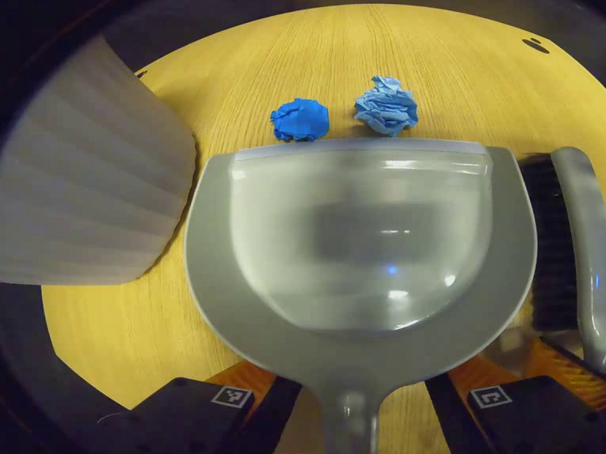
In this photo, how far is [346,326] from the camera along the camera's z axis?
122 mm

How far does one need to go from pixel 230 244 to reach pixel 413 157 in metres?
0.12

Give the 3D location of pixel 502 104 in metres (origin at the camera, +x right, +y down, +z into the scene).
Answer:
(0.147, -0.120, 0.132)

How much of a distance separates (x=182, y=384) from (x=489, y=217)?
177 millimetres

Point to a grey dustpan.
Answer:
(362, 232)

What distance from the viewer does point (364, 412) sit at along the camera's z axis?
73mm

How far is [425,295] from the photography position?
4.57 inches

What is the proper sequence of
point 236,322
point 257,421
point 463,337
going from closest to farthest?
point 257,421, point 463,337, point 236,322

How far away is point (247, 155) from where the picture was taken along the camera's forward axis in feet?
0.49

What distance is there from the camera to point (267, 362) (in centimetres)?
9.6

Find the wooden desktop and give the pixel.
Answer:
[488, 83]

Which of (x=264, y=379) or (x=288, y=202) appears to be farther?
(x=288, y=202)

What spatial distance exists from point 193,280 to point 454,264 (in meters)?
0.14

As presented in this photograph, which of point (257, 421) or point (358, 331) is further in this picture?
point (358, 331)

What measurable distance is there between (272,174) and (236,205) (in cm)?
3.0

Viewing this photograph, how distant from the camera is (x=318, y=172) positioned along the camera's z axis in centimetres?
13.9

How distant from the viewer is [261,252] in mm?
143

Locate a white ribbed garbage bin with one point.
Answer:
(84,184)

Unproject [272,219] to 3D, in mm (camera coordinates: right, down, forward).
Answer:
(-18, -5, 144)

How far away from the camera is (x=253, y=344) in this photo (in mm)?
106
